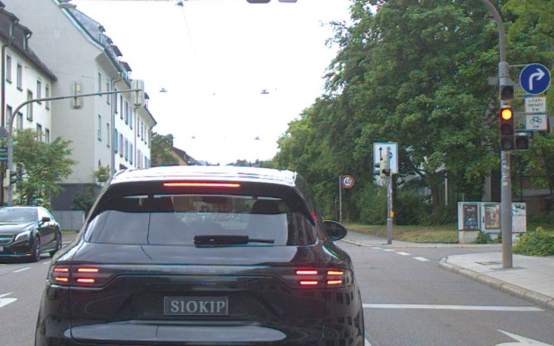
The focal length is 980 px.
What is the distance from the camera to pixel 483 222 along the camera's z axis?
121 ft

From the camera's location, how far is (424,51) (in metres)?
49.5

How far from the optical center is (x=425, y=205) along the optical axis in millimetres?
54229

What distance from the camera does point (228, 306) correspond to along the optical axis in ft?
17.3

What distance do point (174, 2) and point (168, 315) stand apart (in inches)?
924

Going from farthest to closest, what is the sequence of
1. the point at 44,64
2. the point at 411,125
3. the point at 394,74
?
the point at 44,64, the point at 394,74, the point at 411,125

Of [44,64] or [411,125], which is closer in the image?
[411,125]

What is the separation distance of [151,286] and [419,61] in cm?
3989

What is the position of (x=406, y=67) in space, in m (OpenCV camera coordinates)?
(6.03, -4.67, 45.88)

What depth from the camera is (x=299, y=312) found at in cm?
536

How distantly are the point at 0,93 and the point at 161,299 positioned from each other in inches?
2002

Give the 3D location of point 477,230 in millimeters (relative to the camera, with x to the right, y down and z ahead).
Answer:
(7481, 2035, 36753)

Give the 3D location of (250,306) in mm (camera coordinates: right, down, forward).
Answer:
(-142, 685, 5272)

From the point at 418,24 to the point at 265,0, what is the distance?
76.5 feet

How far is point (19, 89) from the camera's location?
58.1 metres

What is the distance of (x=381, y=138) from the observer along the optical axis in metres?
43.5

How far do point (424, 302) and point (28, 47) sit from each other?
58279 millimetres

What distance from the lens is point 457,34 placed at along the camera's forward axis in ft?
144

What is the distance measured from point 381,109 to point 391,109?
454 millimetres

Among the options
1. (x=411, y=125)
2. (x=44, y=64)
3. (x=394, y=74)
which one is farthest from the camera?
(x=44, y=64)

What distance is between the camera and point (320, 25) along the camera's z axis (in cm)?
5574

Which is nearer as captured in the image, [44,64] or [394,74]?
[394,74]
